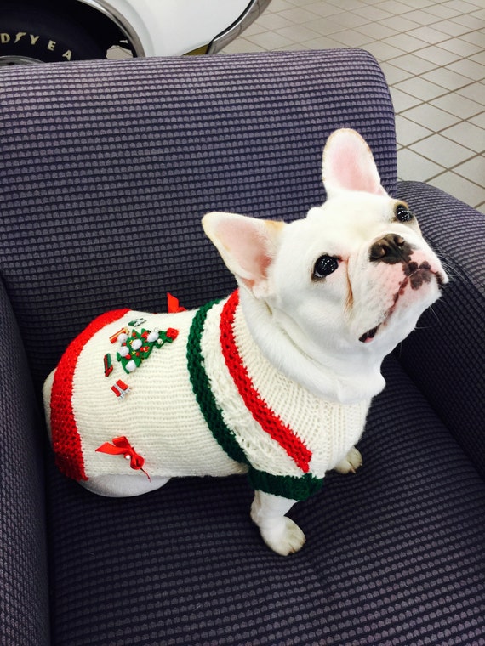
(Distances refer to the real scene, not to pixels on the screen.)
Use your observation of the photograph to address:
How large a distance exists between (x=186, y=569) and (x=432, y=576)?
1.20 ft

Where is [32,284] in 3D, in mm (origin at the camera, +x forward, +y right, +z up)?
(922, -376, 69)

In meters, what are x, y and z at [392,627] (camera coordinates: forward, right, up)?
(0.72, 0.21, -0.42)

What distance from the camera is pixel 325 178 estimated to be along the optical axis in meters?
0.73

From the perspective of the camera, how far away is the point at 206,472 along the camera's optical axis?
0.82 metres

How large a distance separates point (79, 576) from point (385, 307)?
0.59m

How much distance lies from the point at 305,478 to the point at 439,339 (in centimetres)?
42

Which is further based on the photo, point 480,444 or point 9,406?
point 480,444

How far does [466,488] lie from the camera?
87cm

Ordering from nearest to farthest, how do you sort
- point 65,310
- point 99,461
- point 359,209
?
point 359,209 → point 99,461 → point 65,310

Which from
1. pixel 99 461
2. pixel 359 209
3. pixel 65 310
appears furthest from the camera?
pixel 65 310

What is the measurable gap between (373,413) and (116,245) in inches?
22.9

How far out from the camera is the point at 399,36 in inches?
139

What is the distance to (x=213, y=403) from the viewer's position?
73 cm

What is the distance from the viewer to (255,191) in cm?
98

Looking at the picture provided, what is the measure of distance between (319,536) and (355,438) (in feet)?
0.65

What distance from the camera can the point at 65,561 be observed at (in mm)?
786

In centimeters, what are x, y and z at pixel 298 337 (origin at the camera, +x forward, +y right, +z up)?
(68, 7, -2)

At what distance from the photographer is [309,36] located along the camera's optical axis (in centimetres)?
340

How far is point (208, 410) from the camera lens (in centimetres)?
73

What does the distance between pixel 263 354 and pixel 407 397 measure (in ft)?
1.49

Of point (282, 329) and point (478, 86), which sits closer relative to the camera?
point (282, 329)
